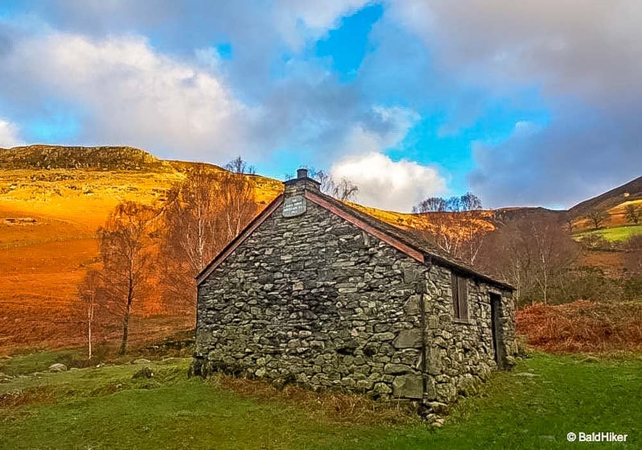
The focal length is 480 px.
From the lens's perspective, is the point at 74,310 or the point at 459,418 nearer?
the point at 459,418

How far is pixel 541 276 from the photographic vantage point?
49062mm

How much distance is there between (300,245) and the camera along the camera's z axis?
15578 mm

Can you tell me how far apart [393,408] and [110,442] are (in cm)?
663

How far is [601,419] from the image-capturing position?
11164mm

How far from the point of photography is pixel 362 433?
10.8 meters

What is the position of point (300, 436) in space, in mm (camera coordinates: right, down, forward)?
(-449, 4688, 10617)

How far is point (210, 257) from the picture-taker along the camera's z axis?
106 feet

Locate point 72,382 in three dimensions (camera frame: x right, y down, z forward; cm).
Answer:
(-972, 617, 1869)

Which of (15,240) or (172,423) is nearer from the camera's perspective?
(172,423)

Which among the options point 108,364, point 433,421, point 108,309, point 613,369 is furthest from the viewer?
point 108,309

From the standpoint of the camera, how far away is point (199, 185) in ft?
114

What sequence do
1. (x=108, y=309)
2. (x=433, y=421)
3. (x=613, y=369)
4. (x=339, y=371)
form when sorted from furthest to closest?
(x=108, y=309) → (x=613, y=369) → (x=339, y=371) → (x=433, y=421)

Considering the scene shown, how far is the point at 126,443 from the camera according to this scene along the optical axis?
10289 mm

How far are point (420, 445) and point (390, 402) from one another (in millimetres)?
2722

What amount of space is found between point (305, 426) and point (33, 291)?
44.3m

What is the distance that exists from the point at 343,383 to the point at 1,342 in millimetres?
31612

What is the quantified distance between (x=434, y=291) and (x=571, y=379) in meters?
6.77

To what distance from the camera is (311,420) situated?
11805 millimetres

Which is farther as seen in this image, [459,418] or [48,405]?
[48,405]

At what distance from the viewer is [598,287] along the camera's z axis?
4316cm

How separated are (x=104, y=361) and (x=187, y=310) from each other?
773 cm

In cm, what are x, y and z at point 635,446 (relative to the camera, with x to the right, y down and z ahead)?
(594, 418, 903)
